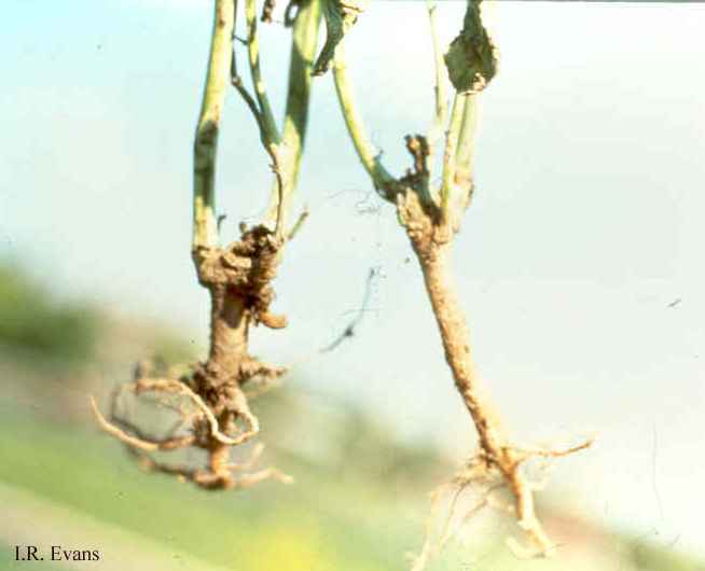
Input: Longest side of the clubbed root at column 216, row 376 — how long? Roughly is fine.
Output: roughly 4 inches
